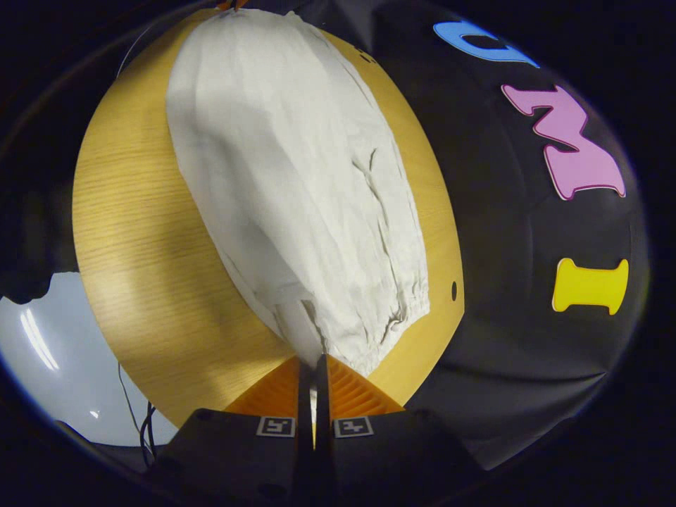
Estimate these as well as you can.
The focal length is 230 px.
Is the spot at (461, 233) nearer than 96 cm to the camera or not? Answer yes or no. yes
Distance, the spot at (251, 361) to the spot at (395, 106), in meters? roughly 0.653 m
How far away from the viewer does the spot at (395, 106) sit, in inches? roughly 18.0 in
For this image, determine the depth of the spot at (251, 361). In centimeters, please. roughly 14.6 cm
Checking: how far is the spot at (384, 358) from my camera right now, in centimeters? roughly 28.7 cm
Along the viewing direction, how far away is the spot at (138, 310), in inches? roughly 3.6 in
